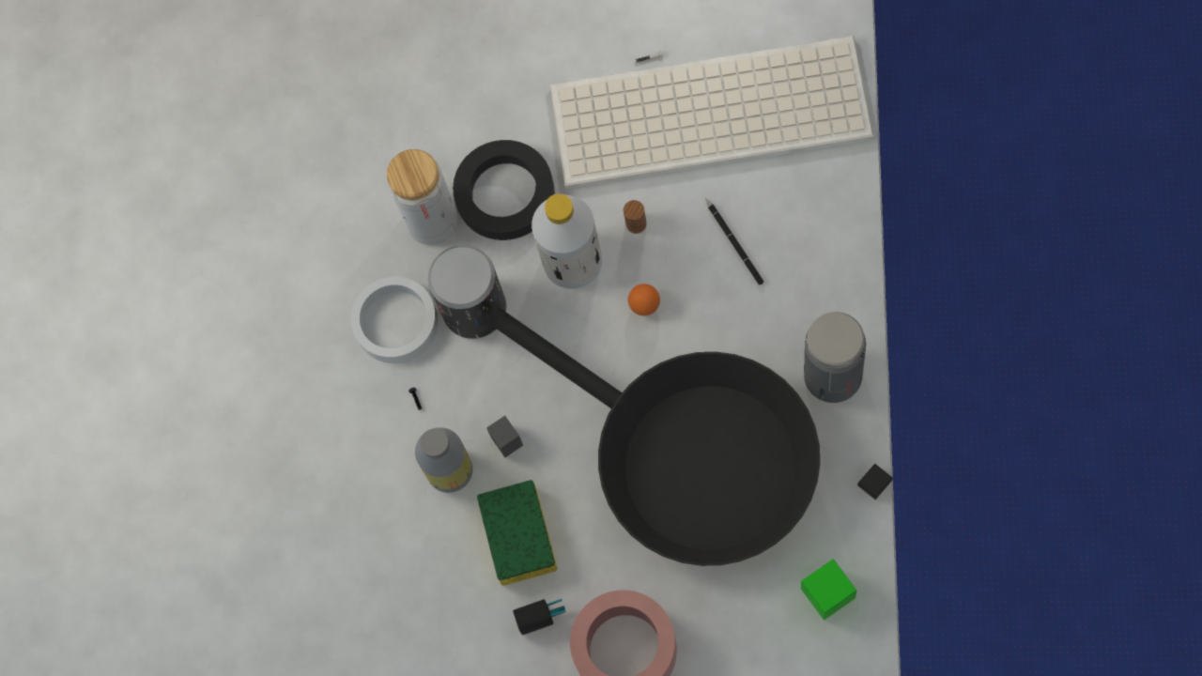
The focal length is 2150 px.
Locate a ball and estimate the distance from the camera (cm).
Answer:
[643, 299], 238.6 cm

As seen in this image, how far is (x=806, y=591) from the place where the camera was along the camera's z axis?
2280 millimetres

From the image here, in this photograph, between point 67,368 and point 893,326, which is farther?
point 893,326

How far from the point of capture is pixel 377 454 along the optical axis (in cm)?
239.0

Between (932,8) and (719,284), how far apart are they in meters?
1.23

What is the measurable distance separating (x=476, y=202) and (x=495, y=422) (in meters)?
0.28

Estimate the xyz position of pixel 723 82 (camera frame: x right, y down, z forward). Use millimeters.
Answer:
(142, -297, 2487)

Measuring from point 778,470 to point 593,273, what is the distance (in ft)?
1.01

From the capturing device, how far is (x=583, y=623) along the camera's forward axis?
2262mm

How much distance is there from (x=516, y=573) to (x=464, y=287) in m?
0.31

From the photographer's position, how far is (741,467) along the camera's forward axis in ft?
7.70

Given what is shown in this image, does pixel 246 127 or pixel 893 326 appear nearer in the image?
pixel 246 127

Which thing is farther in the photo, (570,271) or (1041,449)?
(1041,449)

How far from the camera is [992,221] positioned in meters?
3.35

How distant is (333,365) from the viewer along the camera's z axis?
2428mm

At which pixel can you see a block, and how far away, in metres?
(874,481), 2.321 metres

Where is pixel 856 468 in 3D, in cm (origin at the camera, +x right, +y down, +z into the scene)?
(27.9, 14.2, 234.2)

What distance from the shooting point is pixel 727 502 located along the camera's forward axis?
233.7 cm

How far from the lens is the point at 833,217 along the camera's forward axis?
2438 mm
